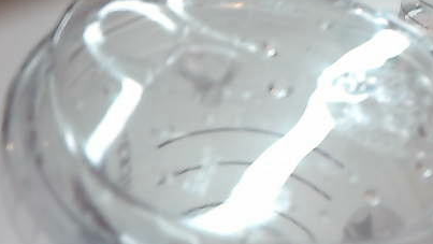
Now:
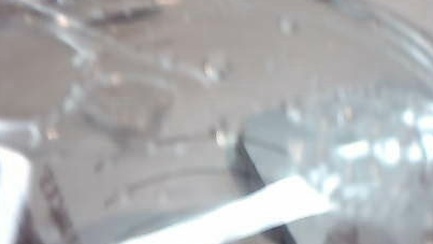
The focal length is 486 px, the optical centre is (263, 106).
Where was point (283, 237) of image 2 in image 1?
out of view
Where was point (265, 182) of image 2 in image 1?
out of view
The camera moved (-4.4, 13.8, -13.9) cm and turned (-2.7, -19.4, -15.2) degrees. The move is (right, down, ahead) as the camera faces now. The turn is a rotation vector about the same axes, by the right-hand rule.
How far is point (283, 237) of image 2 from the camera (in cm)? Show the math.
Same point in image 1: out of view, so can't triangulate
Depth by eye ≈ 20.5 cm
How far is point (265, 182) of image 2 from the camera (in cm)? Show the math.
Same point in image 1: out of view, so can't triangulate
Depth by eye ≈ 22.6 cm
